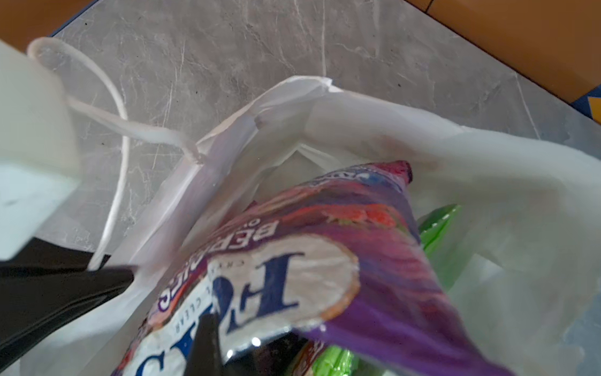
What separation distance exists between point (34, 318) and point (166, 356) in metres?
0.049

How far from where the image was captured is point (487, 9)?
49.0 centimetres

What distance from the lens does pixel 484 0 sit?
0.484m

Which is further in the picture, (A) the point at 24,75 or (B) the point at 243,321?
(B) the point at 243,321

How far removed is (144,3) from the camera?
49.4 centimetres

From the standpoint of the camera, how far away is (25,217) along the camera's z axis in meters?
0.054

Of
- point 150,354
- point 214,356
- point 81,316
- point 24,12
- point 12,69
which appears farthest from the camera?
point 24,12

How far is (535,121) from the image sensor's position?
0.493 meters

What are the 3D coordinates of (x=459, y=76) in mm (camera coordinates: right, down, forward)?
(196, -137, 501)

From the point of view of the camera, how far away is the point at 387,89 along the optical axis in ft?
1.604

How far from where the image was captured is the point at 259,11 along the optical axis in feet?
1.658

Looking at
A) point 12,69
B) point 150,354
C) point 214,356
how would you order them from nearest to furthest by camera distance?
point 12,69, point 214,356, point 150,354

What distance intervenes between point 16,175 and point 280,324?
5.9 centimetres

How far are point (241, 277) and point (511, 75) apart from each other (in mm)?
519

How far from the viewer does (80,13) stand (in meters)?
0.508

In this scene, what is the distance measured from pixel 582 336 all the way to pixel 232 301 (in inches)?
17.82

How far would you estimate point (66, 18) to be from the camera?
50.1 cm

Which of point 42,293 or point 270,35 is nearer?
point 42,293

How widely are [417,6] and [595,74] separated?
213 mm

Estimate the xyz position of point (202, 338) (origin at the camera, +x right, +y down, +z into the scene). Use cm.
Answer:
(-2.3, 3.1, 8.4)

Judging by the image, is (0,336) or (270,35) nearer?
(0,336)

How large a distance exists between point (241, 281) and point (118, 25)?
0.529 metres

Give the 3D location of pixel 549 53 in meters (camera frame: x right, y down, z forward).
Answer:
(0.288, -0.156, 0.489)
